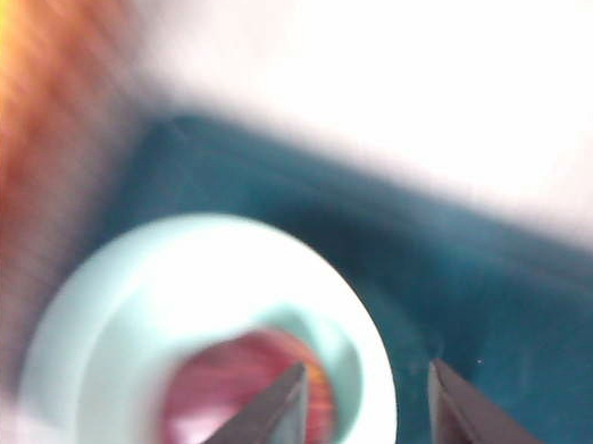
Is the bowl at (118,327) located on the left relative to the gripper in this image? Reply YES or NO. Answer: YES
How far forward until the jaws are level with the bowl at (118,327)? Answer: Approximately 0.069 metres.
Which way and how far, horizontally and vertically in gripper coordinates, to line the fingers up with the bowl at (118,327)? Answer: Left 0.095 metres / down 0.024 metres.
